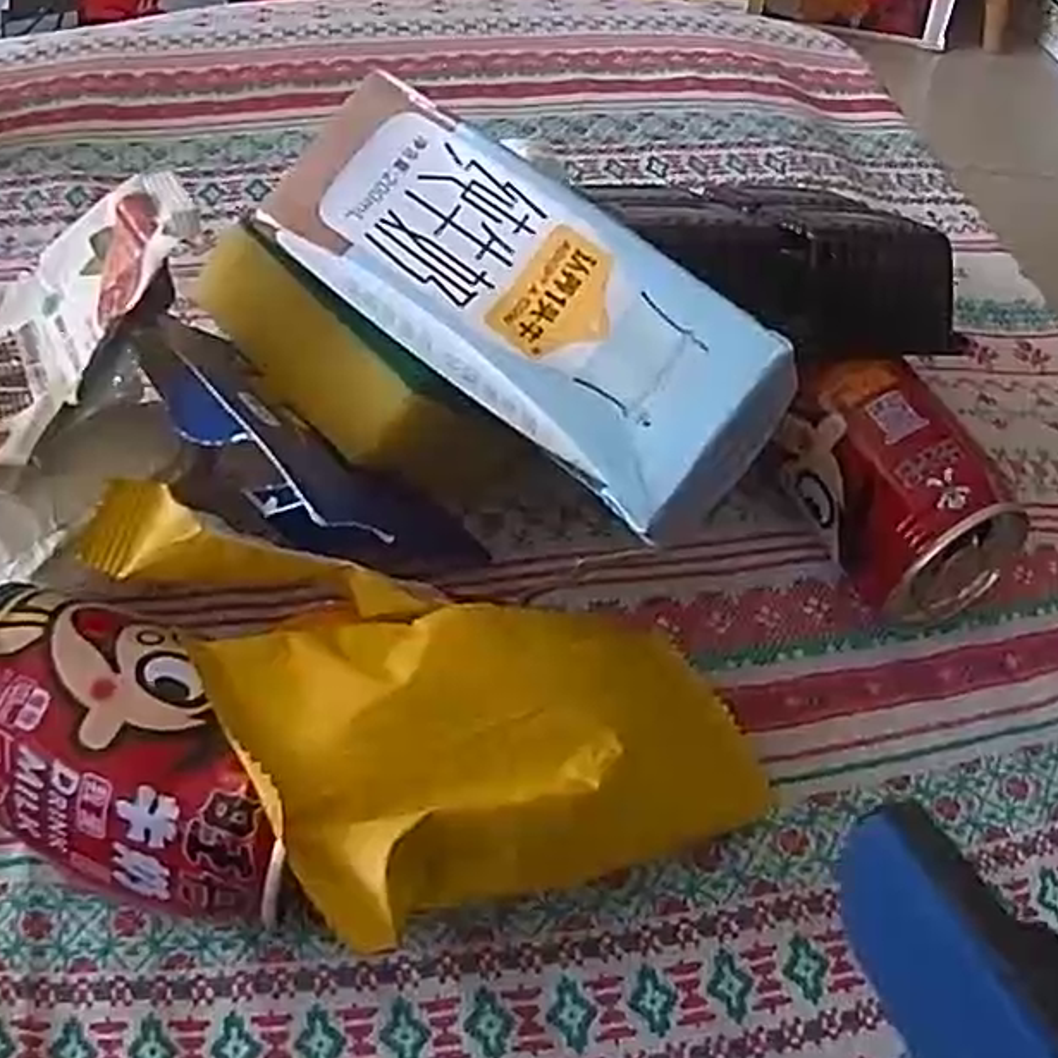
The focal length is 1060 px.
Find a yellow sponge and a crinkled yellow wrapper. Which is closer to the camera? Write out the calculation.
Yellow sponge: pixel (322, 362), depth ≈ 25.8 cm
Crinkled yellow wrapper: pixel (427, 750), depth ≈ 19.0 cm
Compare the depths: 19.0 < 25.8
Closer: crinkled yellow wrapper
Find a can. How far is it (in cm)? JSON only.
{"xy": [886, 470], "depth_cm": 23.8}
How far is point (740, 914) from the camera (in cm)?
21.2
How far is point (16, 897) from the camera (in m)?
0.22
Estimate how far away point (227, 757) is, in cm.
19.6
